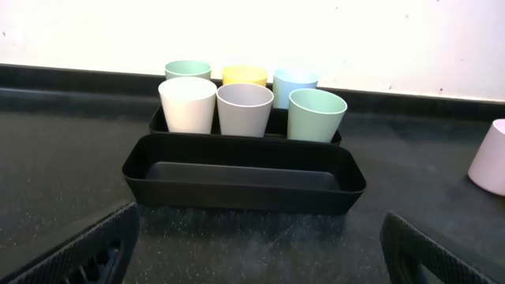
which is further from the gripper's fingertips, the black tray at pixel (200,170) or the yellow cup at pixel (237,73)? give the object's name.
yellow cup
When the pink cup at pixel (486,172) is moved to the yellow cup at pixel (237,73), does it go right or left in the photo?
left
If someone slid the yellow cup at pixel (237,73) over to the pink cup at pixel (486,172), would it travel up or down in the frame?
down
